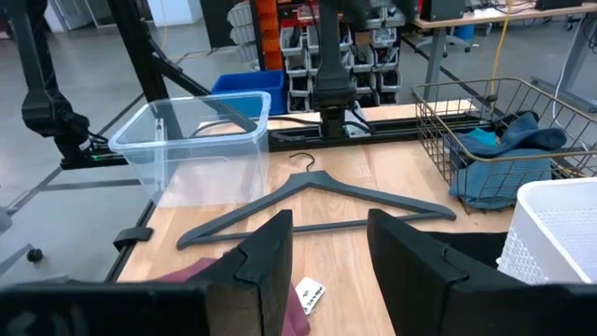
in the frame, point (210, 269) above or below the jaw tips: Below.
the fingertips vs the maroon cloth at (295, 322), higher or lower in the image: Higher.
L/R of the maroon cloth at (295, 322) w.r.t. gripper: Left.
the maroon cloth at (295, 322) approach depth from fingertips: 0.179 meters.
